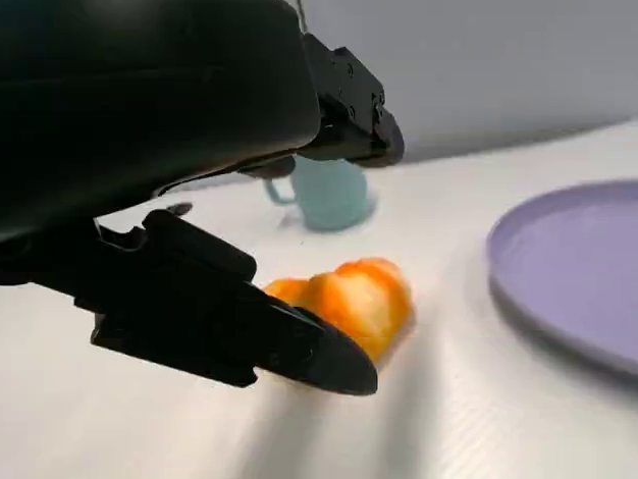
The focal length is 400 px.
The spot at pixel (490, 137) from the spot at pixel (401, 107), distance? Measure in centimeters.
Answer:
Approx. 10.9 centimeters
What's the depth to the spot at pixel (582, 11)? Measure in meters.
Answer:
Approx. 0.378 meters
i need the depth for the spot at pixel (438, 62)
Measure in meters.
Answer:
Approx. 0.429 meters
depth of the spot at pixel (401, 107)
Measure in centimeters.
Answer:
Approx. 46.4 centimeters
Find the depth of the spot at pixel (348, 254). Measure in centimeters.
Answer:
Approx. 33.7 centimeters
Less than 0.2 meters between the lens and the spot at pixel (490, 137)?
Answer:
Nope
